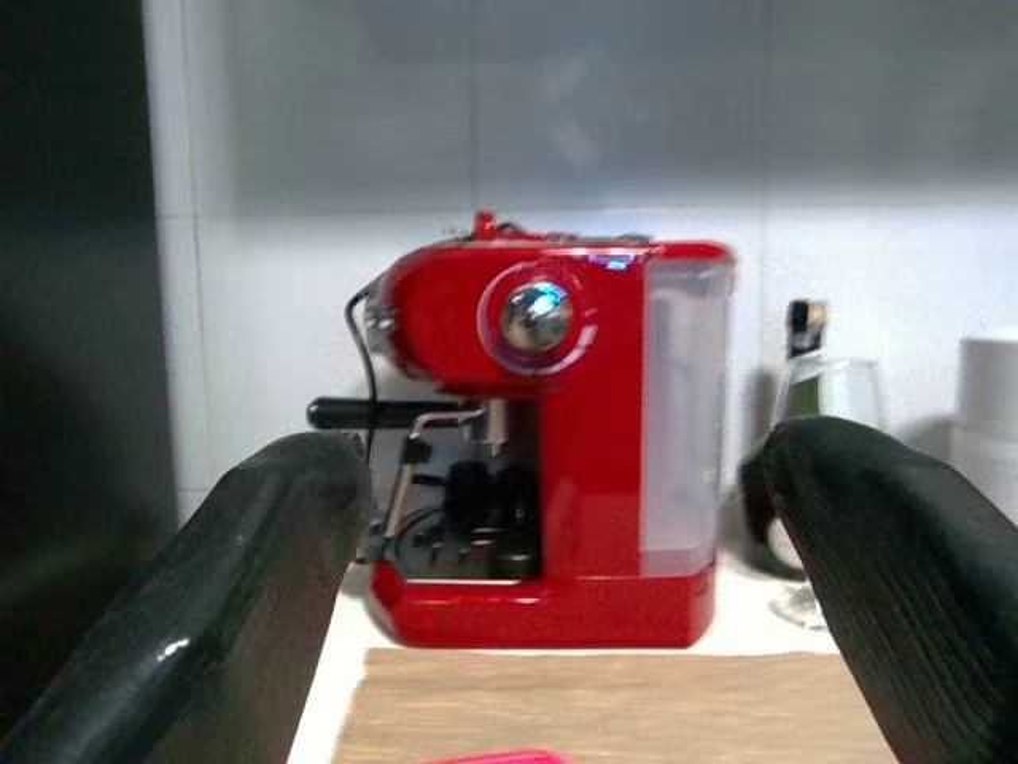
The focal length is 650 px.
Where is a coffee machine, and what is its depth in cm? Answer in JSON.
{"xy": [575, 349], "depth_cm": 42.9}
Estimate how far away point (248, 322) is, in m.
0.655
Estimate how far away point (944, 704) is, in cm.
6.3
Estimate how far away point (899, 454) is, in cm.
7.8
